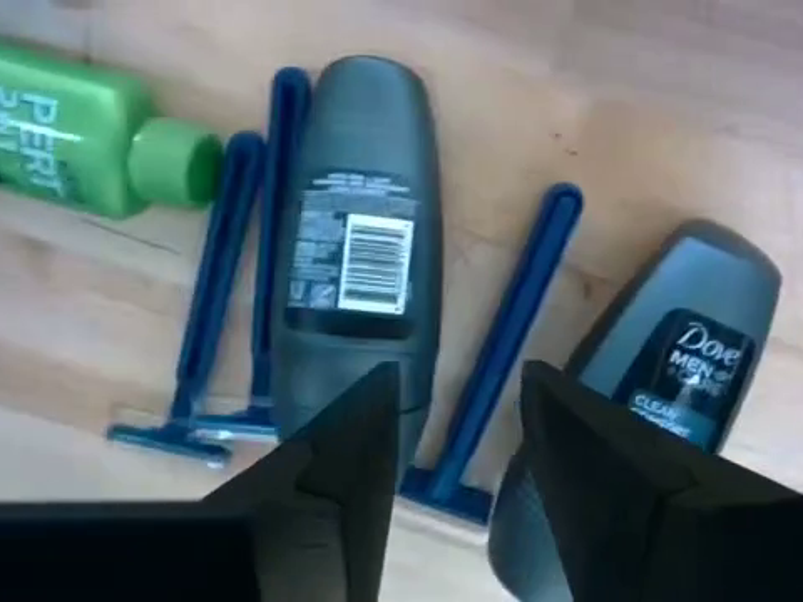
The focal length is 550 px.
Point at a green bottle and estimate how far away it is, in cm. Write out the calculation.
Position in the image: (4, 124)
Opposite edges: (28, 193), (62, 60)
Apparent size = sqrt((62 - 28)^2 + (193 - 60)^2) = 137 px
True size ≈ 3.6 cm
Distance = focal length * true size / apparent size = 550 * 3.6 / 137 = 14.5 cm
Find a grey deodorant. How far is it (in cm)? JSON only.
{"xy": [673, 377], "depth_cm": 13.1}
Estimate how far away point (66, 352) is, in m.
0.194
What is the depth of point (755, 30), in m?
0.125
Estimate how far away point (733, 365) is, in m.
0.132
